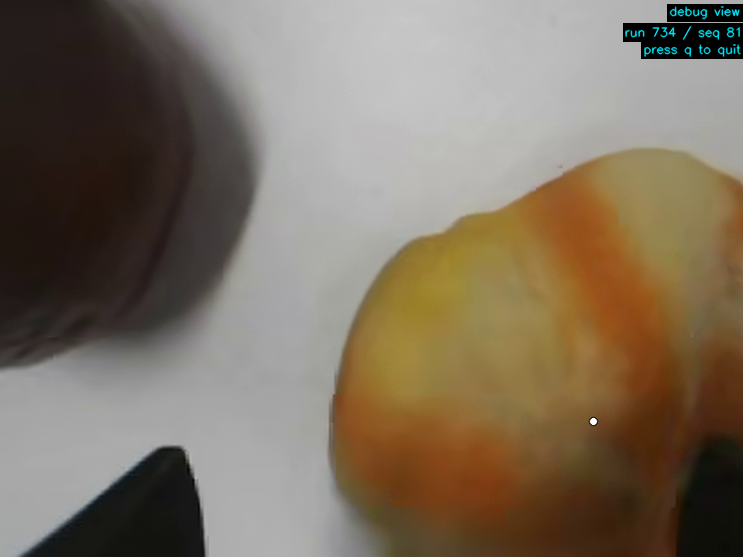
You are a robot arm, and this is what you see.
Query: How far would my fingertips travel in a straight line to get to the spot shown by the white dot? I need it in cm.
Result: 3.2
